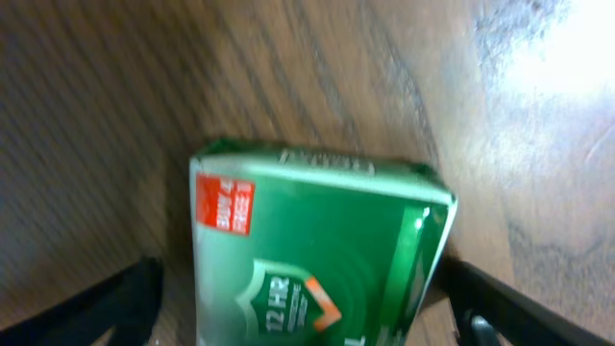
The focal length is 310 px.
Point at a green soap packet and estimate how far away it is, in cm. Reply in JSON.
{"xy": [321, 224], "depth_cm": 6.2}
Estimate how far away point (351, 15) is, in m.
0.073
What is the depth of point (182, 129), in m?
0.085
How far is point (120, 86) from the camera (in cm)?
8.2
